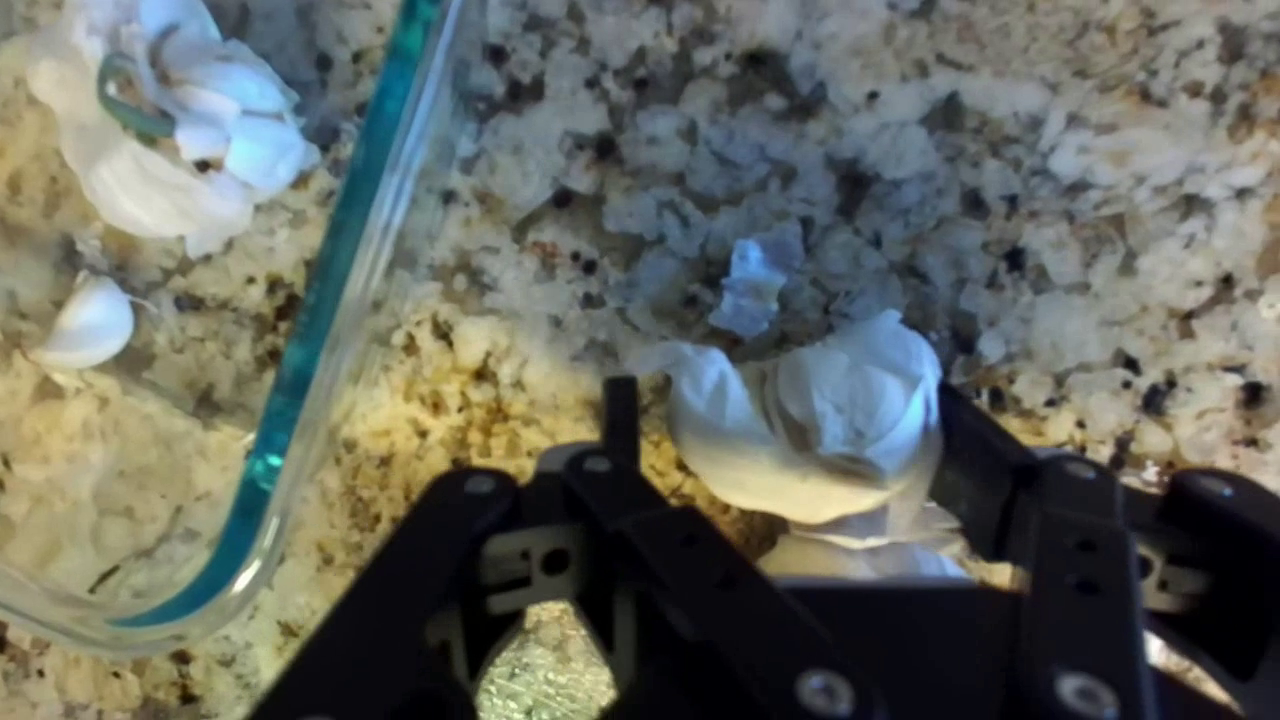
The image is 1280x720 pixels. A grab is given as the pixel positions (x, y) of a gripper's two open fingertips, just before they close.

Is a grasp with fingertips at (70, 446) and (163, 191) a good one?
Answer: Yes

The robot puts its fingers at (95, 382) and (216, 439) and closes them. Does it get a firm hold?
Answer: No

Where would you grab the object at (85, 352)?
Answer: [[53, 300], [188, 342]]

